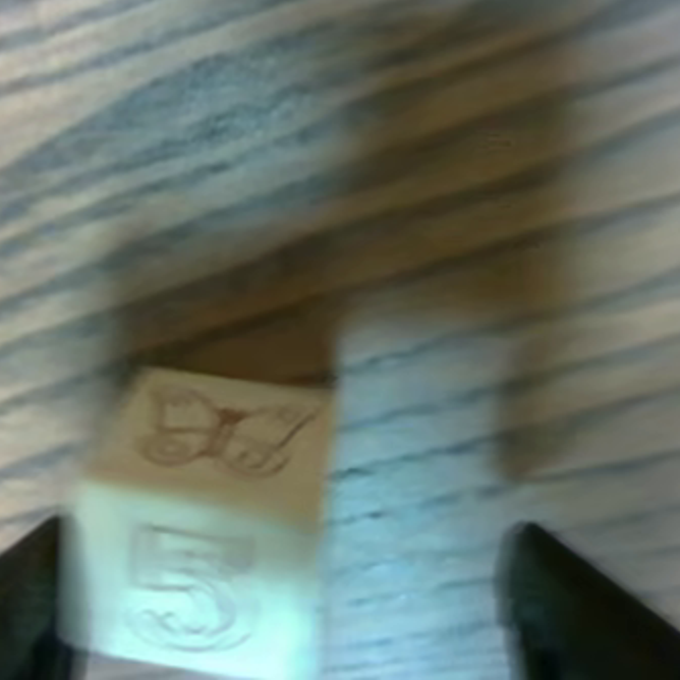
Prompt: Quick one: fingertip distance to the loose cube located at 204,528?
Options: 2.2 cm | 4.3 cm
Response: 2.2 cm

